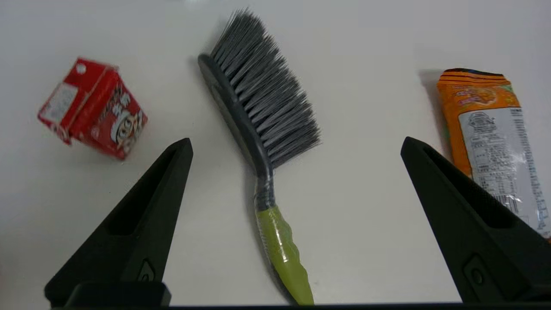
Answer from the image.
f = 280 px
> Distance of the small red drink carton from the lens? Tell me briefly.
It's 18.3 cm away.
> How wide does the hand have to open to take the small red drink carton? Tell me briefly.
Best guess: 5.2 cm.
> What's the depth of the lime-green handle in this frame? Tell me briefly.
Estimated at 24.8 cm.
